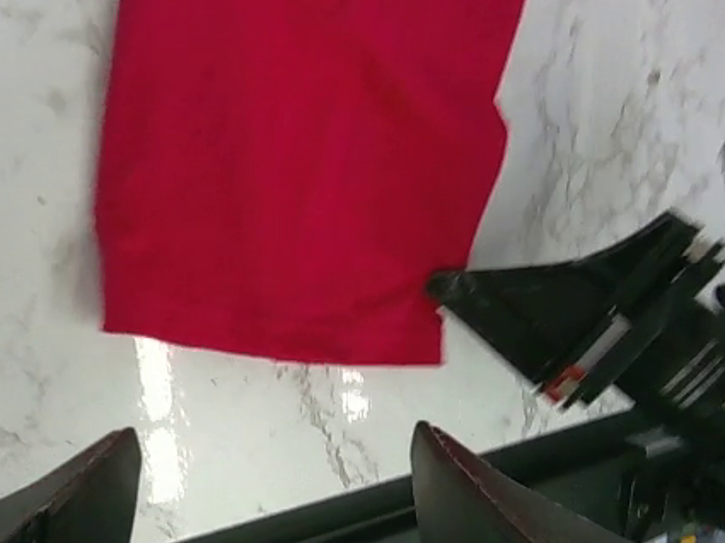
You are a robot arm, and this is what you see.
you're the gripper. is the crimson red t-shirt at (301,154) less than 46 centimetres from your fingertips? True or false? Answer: True.
